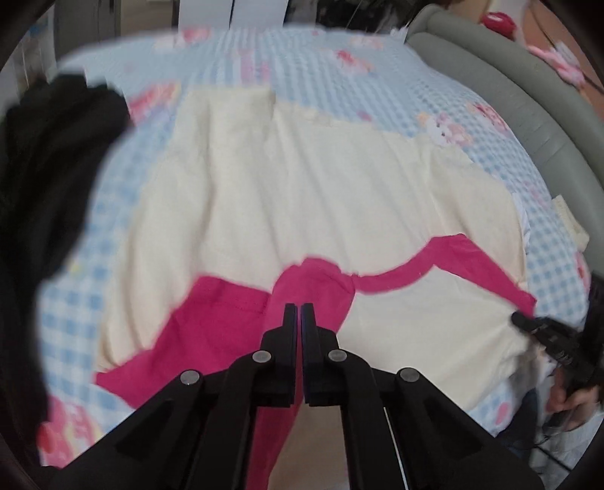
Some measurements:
**depth from camera for pixel 464,360**
The depth at pixel 464,360 is 163 millimetres.

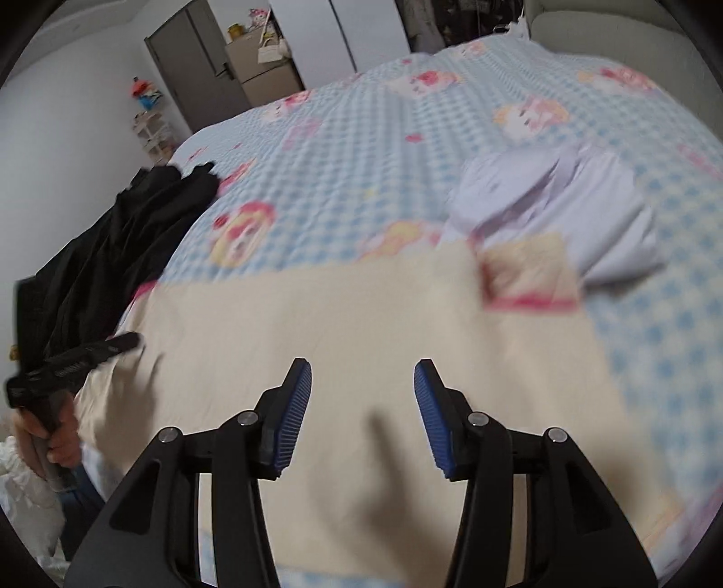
**depth from camera for pixel 446,481**
The depth at pixel 446,481 is 132 millimetres.

